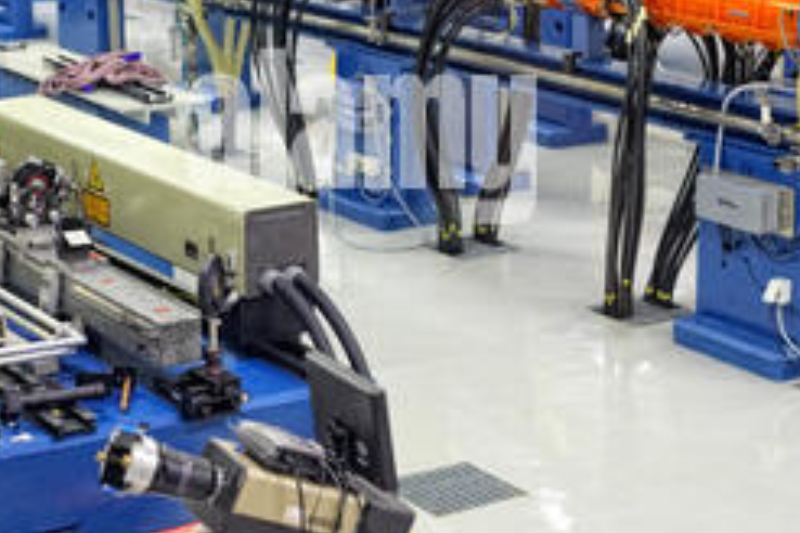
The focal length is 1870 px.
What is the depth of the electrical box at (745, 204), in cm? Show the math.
Opposite edges: (695, 193), (795, 216)
Actual size ≈ 33.8 cm
Size in the image = √((795 - 695)² + (216 - 193)²) = 103 px
Depth = focal length × actual size / size in the image = 1870 × 33.8 / 103 = 613.7 cm
